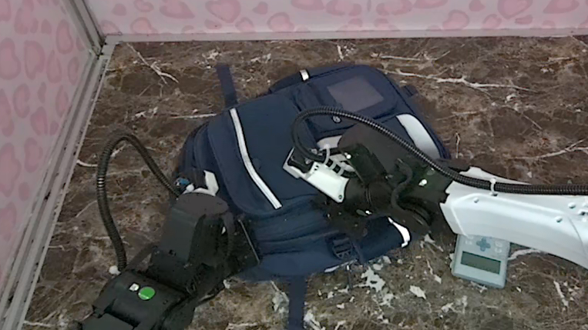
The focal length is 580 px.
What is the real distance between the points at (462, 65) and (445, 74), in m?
0.047
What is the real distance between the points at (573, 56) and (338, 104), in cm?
52.6
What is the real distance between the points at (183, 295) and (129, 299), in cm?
5.4
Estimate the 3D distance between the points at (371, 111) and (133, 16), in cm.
57.8
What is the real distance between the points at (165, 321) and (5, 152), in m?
0.566
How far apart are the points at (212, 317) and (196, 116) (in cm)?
38.3
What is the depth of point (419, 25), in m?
1.253
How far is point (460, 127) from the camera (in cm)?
108.1
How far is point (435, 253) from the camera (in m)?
0.923
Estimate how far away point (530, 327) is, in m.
0.851
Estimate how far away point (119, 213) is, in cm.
97.5
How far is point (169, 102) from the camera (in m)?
1.124
